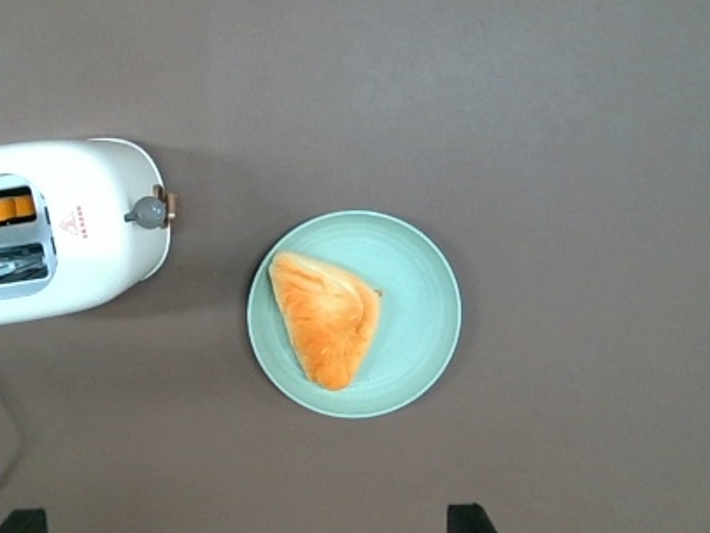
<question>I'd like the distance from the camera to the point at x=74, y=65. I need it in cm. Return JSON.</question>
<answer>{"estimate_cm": 60.4}</answer>
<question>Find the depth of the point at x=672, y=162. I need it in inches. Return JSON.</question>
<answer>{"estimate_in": 25.8}</answer>
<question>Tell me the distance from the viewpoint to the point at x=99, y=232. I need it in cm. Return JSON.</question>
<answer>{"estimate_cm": 47.2}</answer>
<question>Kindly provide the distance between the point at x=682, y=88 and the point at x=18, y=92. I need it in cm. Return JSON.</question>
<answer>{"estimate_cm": 61.6}</answer>
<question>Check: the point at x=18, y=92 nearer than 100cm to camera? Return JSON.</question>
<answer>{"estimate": true}</answer>
